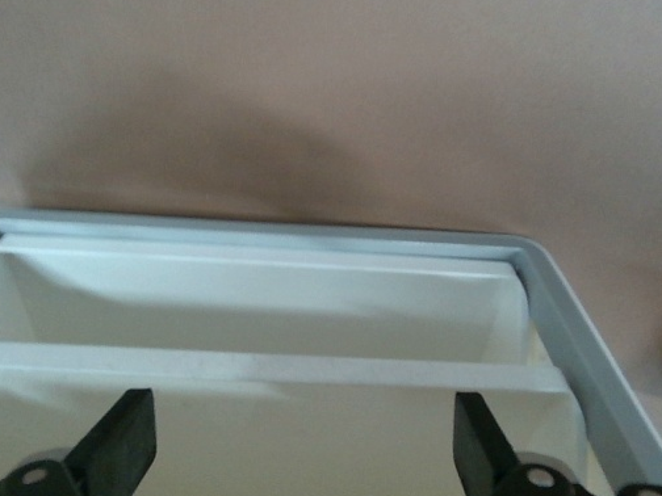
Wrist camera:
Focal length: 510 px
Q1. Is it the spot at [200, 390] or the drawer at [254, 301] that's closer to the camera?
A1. The spot at [200, 390].

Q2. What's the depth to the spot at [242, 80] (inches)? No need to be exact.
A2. 9 inches.

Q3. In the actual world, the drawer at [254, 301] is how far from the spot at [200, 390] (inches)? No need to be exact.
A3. 3 inches.

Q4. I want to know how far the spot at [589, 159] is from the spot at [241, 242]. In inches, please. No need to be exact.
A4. 7 inches.

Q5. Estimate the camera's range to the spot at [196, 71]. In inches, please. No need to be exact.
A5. 8 inches.

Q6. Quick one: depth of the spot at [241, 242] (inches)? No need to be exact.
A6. 10 inches.

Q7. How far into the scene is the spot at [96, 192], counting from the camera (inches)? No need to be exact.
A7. 10 inches.

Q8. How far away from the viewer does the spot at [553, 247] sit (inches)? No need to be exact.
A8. 10 inches.

